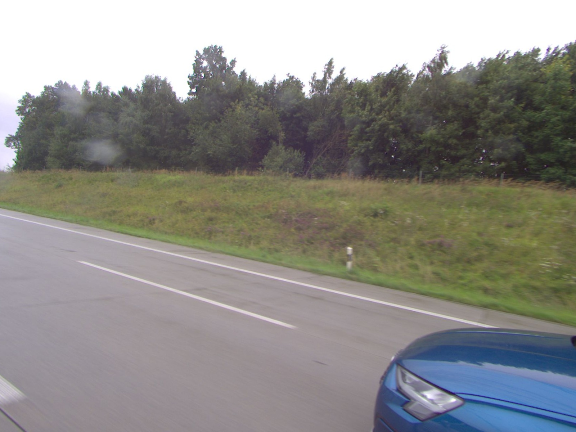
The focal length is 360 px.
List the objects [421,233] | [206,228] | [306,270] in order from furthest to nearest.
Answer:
[206,228]
[421,233]
[306,270]

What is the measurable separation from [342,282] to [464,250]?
6.90 m

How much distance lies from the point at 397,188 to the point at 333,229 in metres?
7.41

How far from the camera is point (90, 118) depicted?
196ft

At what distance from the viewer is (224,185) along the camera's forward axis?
29284 millimetres

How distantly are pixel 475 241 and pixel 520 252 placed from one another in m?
1.93

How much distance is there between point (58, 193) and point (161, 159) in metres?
18.8

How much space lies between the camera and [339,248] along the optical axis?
55.7 ft

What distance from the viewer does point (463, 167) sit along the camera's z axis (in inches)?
1221

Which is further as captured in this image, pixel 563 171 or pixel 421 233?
pixel 563 171

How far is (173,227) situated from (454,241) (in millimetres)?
16374

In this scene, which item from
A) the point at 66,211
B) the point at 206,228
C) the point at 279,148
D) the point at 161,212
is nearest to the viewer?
the point at 206,228

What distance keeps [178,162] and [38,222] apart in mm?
34051

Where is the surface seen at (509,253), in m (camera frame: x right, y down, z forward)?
(8.84, 1.45, 14.01)

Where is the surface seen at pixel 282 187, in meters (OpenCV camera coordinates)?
(-0.44, -2.07, 27.19)

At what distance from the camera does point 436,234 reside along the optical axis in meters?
17.0

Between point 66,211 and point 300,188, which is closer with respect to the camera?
point 300,188

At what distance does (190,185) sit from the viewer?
31.7 metres

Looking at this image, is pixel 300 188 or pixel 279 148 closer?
pixel 300 188

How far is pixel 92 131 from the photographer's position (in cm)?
5737

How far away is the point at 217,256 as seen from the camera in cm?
1384

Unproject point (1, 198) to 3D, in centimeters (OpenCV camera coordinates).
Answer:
(-2855, -166, 3593)

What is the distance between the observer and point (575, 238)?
14.8 meters
